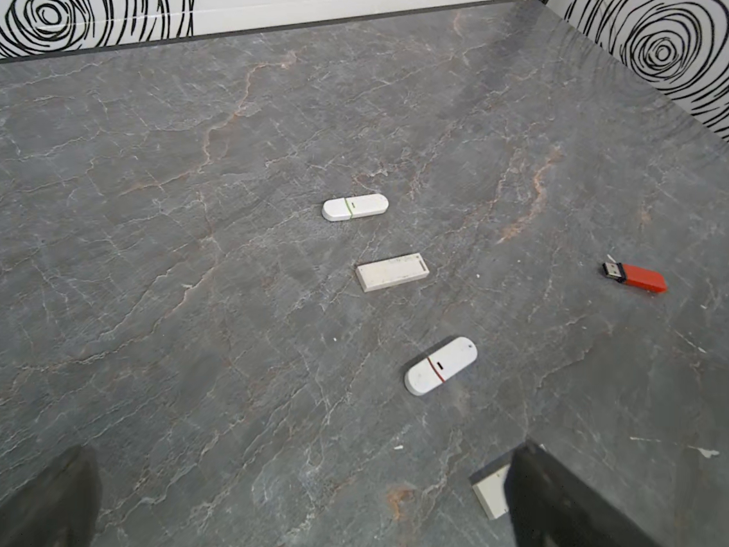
To be level with the red usb drive near x=632, y=275, the gripper must still advance 25.0cm.
Relative to my fingers, the red usb drive near x=632, y=275 is on my right.
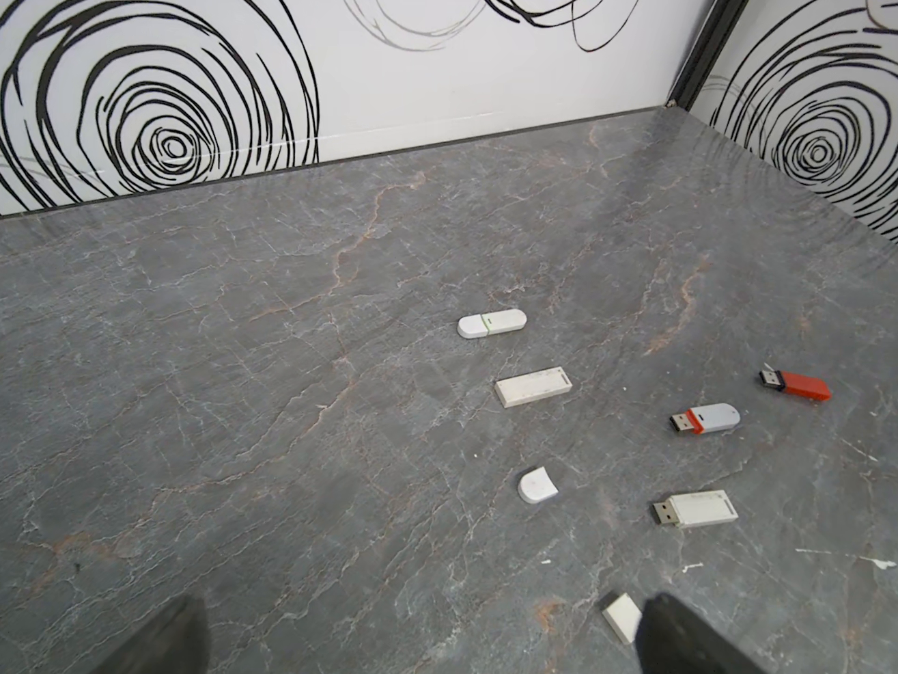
To be level with the white usb drive near x=476, y=326, the gripper must still advance 27.2cm.
Relative to my fingers, the white usb drive near x=476, y=326 is on my right.
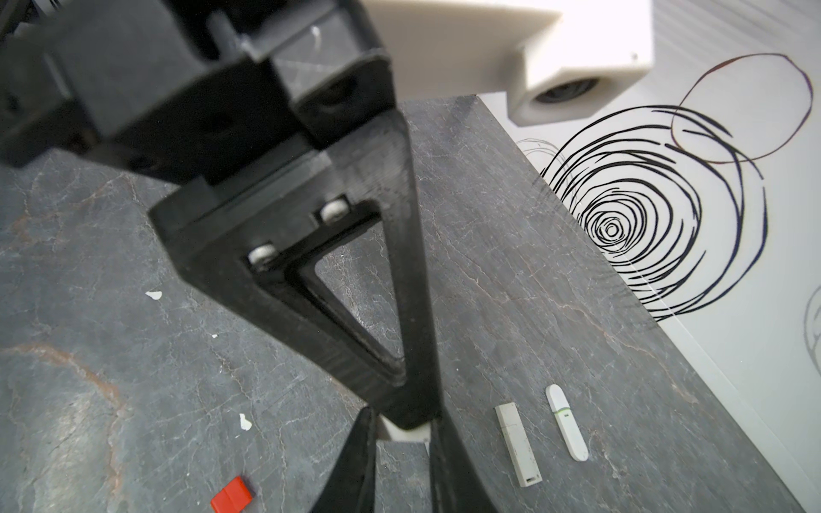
To be level with the white usb stick near x=528, y=476, the gripper must still advance 7.1cm.
Relative to my fingers, the white usb stick near x=528, y=476 is on my right.
